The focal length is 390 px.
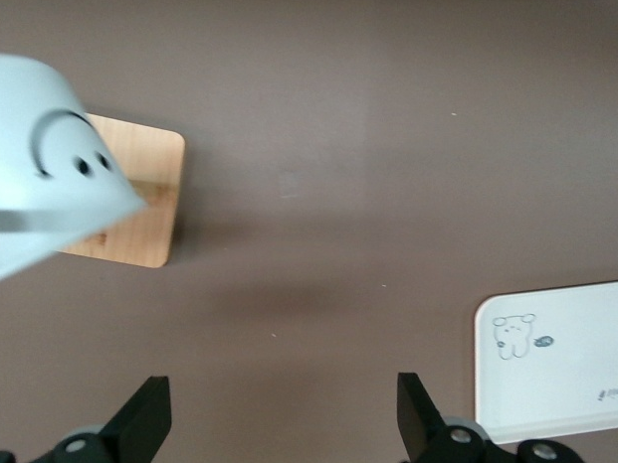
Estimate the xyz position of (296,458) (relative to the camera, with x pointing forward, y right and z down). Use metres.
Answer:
(0.516, -0.018, 0.309)

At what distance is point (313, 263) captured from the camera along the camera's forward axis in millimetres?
479

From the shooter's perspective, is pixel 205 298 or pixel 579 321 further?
pixel 579 321

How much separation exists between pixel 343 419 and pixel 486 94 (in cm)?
45.6

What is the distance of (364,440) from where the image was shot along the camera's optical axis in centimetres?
52.1

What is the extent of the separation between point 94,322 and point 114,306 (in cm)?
3.3

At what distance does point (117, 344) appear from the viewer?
47.2 centimetres

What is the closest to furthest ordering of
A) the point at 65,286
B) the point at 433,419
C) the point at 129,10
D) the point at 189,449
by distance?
the point at 433,419 → the point at 129,10 → the point at 65,286 → the point at 189,449

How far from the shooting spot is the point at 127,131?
431 mm

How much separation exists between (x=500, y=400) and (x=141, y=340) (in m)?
0.487

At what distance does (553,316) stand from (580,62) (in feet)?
1.078

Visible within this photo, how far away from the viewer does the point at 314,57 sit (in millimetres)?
445

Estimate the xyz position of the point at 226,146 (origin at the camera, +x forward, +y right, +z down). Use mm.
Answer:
(450, -96, -99)

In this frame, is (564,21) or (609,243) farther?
(609,243)

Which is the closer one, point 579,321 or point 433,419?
point 433,419

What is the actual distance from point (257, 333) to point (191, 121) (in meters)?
0.268

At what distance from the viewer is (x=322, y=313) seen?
1.607ft

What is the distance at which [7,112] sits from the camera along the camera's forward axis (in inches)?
7.48

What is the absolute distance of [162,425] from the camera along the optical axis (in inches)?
5.56

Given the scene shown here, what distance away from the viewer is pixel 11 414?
0.472 meters

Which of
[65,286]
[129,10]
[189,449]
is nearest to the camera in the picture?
[129,10]

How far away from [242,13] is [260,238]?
256 mm

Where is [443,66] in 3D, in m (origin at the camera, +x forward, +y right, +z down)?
(0.460, 0.160, -0.198)
